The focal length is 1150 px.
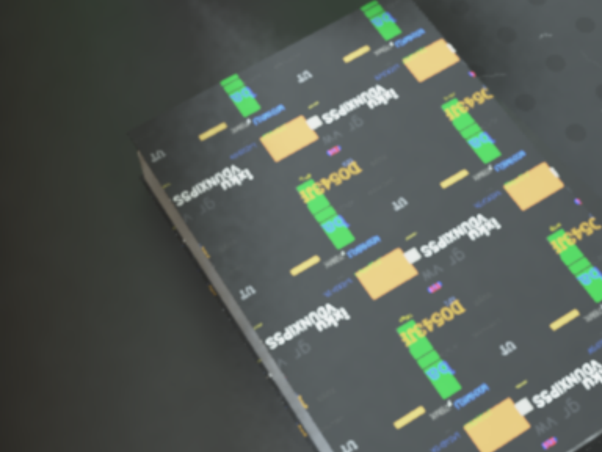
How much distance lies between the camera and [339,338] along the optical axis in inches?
14.70

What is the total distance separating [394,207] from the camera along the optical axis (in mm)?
394

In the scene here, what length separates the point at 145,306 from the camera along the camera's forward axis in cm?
41.6

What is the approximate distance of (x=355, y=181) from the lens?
1.305 ft

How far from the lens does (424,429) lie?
14.20 inches

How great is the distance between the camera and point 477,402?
0.36 metres

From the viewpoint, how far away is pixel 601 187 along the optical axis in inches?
17.19
